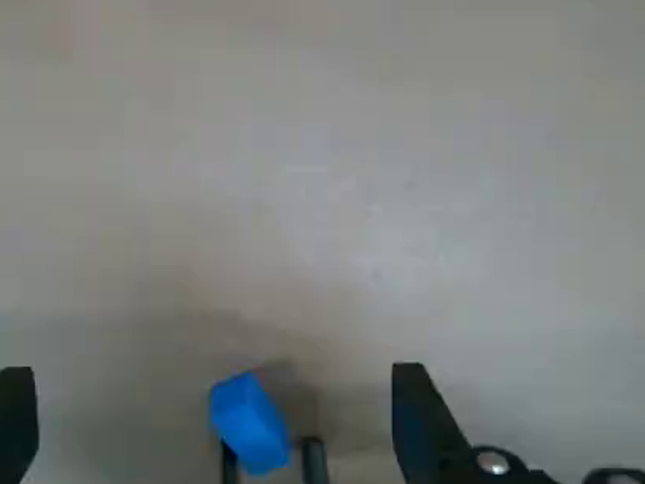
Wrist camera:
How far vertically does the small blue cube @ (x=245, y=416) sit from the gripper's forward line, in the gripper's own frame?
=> 66 mm down.
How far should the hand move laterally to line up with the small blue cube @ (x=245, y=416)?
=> About 5 mm right.
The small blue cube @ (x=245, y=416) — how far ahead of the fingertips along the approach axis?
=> About 92 mm.
